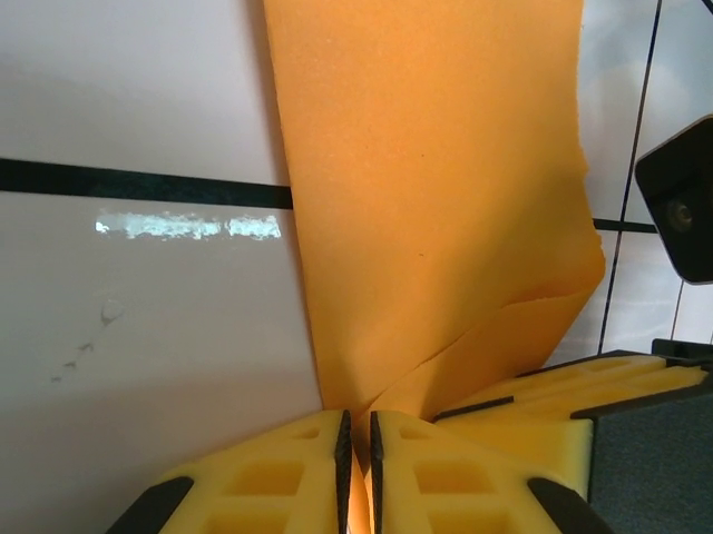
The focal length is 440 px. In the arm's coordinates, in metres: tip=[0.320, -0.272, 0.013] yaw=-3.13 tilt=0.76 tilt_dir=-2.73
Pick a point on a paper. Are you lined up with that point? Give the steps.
Paper: at (435, 200)
Where the gripper would land if lowered straight down: (354, 425)
Gap right in the picture ≈ 0.023 m
Gap up in the picture ≈ 0.048 m
Picture right, in the arm's axes = (cos(yaw), sin(yaw)) = (cos(-3.13), sin(-3.13)) = (-1.000, -0.012)
Picture up, in the arm's axes = (-sin(yaw), cos(yaw)) = (0.012, -1.000)
Move = gap right × picture right + gap up × picture up = 0.023 × (-1.000, -0.012) + 0.048 × (0.012, -1.000) = (-0.022, -0.048) m
New position = tip + move = (0.320, -0.272) + (-0.022, -0.048) = (0.298, -0.320) m
Length of the move = √((-0.022)² + (-0.048)²) = 0.053 m
Lined up (within 0.02 m)? 0.053 ≥ 0.02, so no
